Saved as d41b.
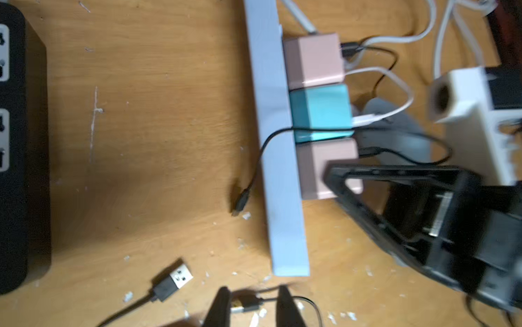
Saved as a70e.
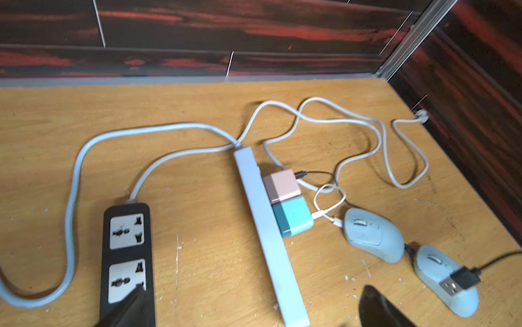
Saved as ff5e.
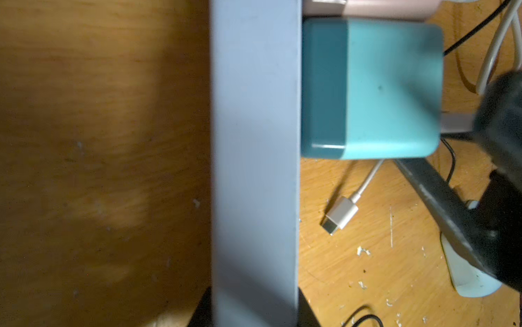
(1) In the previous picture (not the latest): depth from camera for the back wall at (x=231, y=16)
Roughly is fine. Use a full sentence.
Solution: The depth of the back wall at (x=231, y=16) is 402 millimeters.
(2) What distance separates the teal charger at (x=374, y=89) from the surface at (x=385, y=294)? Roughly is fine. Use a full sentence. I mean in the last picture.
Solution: The vector from the teal charger at (x=374, y=89) to the surface at (x=385, y=294) has a length of 185 millimeters.
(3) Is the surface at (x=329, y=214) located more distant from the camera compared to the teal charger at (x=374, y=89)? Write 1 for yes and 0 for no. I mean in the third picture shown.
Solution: 1
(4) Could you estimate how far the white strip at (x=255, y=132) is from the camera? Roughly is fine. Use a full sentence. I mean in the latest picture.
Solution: In camera coordinates, the white strip at (x=255, y=132) has a depth of 66 millimeters.
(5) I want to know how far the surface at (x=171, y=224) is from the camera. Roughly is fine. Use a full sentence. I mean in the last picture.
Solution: The surface at (x=171, y=224) lies at roughly 97 millimeters from the camera.
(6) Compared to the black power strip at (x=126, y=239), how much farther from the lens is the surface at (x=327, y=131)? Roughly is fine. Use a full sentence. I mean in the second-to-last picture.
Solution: The surface at (x=327, y=131) is more remote from the camera than the black power strip at (x=126, y=239) by 249 millimeters.
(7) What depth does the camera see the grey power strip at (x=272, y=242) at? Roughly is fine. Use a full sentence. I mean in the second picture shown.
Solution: The range from the camera to the grey power strip at (x=272, y=242) is 289 millimeters.
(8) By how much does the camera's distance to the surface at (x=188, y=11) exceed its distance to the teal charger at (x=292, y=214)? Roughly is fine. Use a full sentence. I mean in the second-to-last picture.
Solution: The depth of the surface at (x=188, y=11) exceeds that of the teal charger at (x=292, y=214) by 62 millimeters.
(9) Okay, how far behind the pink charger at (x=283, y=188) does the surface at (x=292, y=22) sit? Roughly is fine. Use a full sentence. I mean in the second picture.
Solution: The depth of the surface at (x=292, y=22) minus the depth of the pink charger at (x=283, y=188) comes out to 140 millimeters.
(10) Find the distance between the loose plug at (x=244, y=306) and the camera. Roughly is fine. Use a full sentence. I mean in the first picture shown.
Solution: Looking through the camera, the loose plug at (x=244, y=306) is about 190 millimeters away.
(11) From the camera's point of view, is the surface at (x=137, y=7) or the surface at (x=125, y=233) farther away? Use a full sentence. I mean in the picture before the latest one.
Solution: When the surface at (x=125, y=233) and the surface at (x=137, y=7) are compared by camera distance, the farther is the surface at (x=137, y=7).
